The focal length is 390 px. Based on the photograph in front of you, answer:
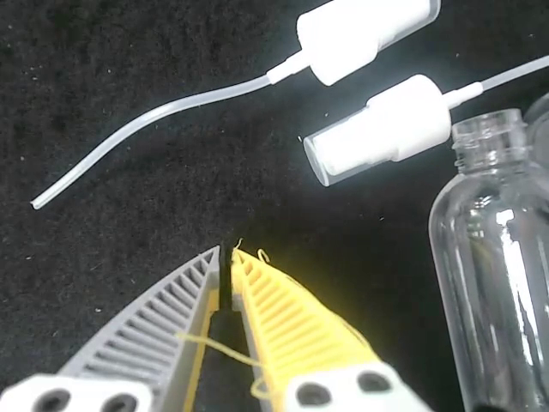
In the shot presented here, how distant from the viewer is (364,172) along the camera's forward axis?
0.162 meters

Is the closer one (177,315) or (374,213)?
(177,315)

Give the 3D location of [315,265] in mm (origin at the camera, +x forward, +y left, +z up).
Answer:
(165, -22, -28)

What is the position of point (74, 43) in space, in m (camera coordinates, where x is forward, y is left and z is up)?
(0.169, 0.081, 0.067)

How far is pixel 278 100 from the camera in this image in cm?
16.2

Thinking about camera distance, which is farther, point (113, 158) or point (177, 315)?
point (113, 158)

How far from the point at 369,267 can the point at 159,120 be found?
10.8cm

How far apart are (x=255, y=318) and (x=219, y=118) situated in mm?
91

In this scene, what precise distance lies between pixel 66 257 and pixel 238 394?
3.76 inches

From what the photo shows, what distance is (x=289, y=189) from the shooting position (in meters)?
0.164

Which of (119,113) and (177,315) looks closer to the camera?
(177,315)

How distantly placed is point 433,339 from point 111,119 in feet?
0.539

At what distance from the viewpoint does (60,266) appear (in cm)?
16.5

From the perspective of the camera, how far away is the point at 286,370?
8.6cm

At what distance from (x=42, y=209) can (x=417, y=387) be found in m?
0.175

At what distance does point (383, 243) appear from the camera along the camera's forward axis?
16.4 cm

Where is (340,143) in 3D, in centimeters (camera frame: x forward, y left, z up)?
(13.5, -2.7, 1.9)

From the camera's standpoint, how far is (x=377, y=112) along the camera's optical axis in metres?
0.136

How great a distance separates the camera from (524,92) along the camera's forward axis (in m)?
0.156

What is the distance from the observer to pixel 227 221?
0.164 m

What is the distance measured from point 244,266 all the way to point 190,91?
0.269 ft
